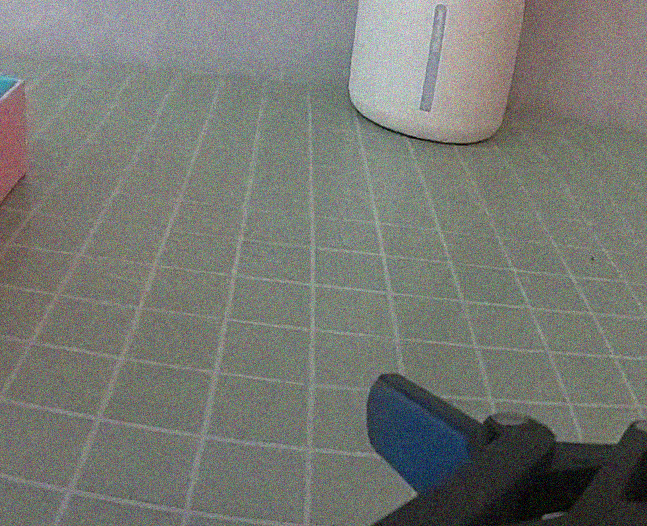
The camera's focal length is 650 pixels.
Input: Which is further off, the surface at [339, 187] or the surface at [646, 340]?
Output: The more distant is the surface at [339, 187].
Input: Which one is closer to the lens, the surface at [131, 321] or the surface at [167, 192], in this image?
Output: The surface at [131, 321] is in front.
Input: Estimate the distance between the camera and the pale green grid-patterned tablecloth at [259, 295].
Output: Maybe 29.5 centimetres.
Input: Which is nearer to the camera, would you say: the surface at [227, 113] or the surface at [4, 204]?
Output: The surface at [4, 204] sits closer.
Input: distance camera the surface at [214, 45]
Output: That's 57.0 centimetres.
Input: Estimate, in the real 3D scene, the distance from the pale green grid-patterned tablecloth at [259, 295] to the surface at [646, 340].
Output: Roughly 20.0 centimetres in a straight line.
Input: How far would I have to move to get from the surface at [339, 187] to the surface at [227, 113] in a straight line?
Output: I'd say 13.2 centimetres.
